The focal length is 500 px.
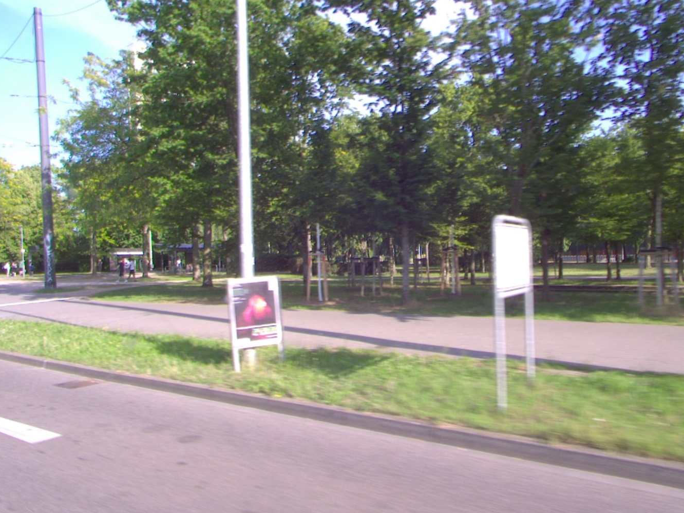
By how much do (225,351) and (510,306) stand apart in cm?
690

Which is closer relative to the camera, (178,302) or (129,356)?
(129,356)

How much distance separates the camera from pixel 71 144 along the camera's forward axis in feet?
67.3

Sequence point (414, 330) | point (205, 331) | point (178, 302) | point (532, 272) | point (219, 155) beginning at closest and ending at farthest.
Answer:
point (532, 272)
point (414, 330)
point (205, 331)
point (219, 155)
point (178, 302)

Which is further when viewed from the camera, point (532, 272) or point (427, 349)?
point (427, 349)

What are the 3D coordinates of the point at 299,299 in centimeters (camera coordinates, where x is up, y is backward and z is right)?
(-136, -1695, -139)

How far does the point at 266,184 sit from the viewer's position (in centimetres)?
1636

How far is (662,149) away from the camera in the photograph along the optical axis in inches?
384

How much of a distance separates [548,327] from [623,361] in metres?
2.43

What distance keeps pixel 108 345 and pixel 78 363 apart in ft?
3.68

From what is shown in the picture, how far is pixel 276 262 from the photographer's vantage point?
62553mm

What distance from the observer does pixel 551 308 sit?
11.7 metres

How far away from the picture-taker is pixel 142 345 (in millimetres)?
8686

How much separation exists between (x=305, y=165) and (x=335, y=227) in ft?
10.2

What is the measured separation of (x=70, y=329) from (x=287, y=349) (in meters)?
5.70

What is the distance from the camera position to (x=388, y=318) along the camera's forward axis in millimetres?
10708

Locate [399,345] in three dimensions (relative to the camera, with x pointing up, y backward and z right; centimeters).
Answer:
(-132, -766, 89)

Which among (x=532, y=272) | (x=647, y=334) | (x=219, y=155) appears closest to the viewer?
(x=532, y=272)

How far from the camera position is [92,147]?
69.0ft

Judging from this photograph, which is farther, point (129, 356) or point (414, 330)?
point (414, 330)

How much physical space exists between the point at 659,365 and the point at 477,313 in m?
5.37

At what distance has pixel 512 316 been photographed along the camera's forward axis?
10.5 m

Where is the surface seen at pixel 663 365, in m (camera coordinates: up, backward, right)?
(-1.25, -5.68, 3.82)
